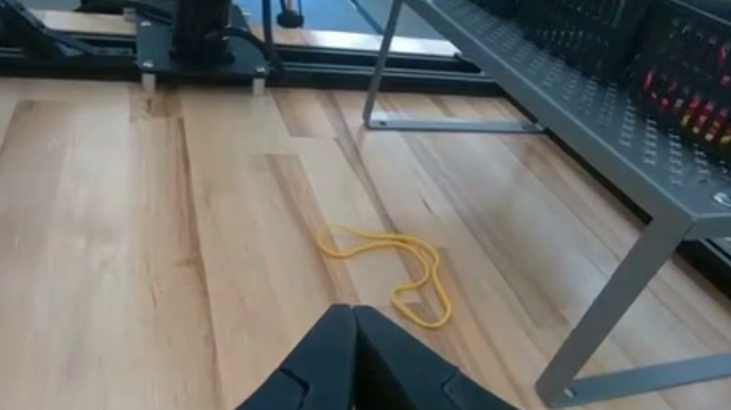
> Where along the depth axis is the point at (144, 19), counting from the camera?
55.4cm
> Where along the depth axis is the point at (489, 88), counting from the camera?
64.4cm
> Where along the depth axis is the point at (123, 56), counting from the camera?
48.0cm
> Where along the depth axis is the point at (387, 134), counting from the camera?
51.4cm
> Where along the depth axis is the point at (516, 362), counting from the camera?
31.3cm
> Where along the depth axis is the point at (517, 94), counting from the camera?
30.9cm
